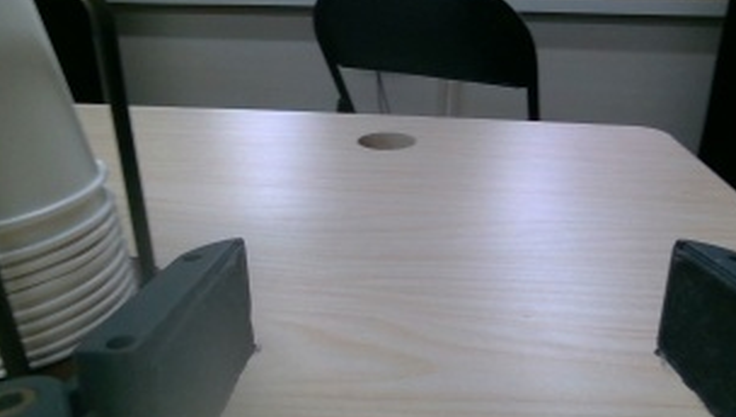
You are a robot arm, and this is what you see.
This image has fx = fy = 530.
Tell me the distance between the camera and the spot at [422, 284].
24.0 cm
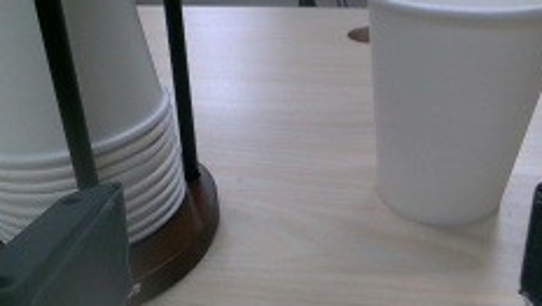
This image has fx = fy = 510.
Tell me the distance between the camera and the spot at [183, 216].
20.0 cm
